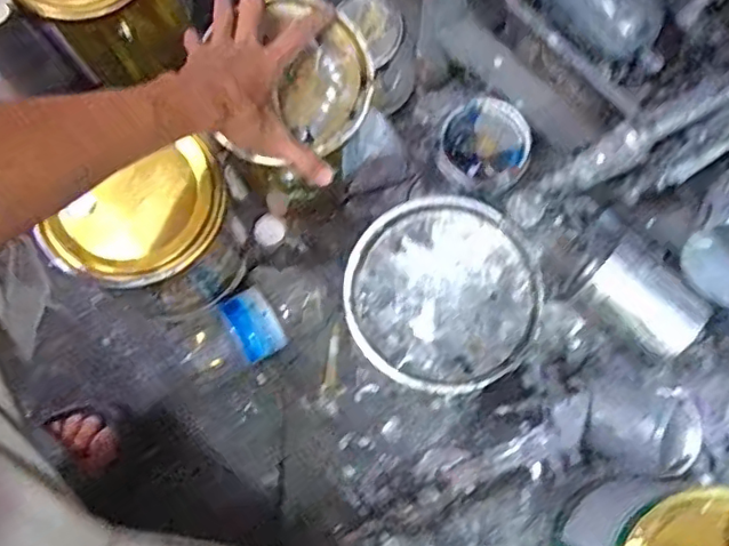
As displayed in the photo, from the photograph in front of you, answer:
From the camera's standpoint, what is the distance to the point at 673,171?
498 millimetres

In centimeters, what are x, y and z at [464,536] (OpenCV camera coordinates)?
(10.5, 27.8, 67.8)

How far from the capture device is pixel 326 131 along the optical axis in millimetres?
574

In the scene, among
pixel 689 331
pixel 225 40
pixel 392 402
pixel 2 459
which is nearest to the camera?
pixel 2 459

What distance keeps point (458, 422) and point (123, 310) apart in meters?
0.390

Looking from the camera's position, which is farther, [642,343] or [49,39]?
[642,343]

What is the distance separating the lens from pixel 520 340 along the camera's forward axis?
1.703 feet

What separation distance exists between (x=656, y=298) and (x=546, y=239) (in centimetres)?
14.9

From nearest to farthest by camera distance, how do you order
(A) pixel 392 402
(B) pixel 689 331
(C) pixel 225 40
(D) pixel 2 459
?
1. (D) pixel 2 459
2. (C) pixel 225 40
3. (B) pixel 689 331
4. (A) pixel 392 402

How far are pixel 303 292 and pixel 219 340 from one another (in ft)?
0.341

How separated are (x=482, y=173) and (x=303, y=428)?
333mm

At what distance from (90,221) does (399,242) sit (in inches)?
10.33

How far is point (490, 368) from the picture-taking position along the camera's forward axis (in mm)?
514

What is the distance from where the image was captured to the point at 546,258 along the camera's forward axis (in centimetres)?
75.2

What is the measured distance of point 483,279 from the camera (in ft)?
1.758

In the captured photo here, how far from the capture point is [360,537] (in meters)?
0.670

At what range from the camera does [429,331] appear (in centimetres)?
52.4

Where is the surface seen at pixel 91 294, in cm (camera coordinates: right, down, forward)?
(-30.6, 2.4, 71.9)

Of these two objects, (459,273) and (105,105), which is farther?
(459,273)

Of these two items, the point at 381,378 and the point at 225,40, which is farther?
the point at 381,378

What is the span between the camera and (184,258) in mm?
541

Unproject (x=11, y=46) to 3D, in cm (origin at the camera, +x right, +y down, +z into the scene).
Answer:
(-30.6, -19.7, 55.4)

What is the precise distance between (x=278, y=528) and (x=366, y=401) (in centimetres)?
16.0
